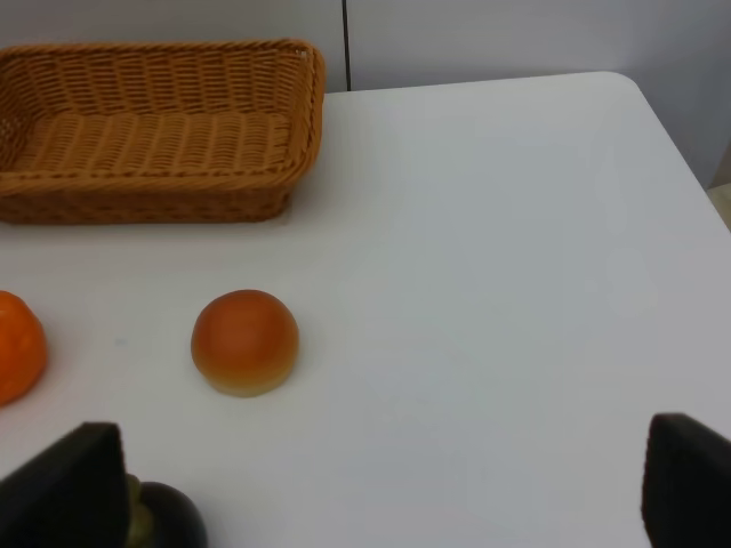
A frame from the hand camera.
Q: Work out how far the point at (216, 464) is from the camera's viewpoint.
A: 0.410 m
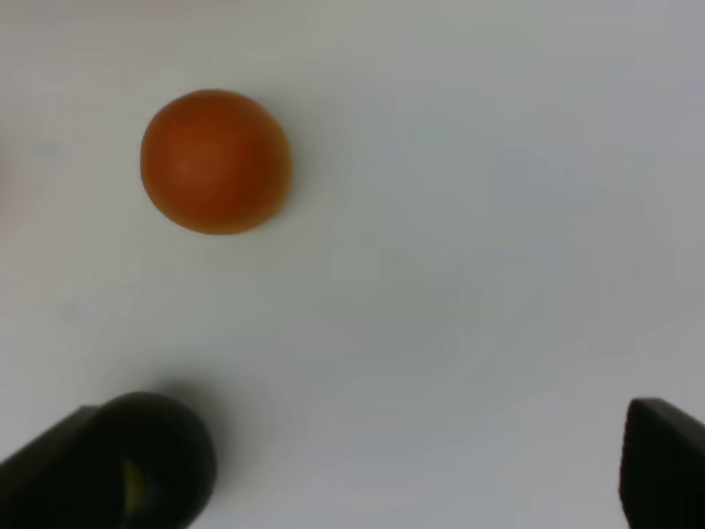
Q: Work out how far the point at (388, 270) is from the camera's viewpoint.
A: 0.333 m
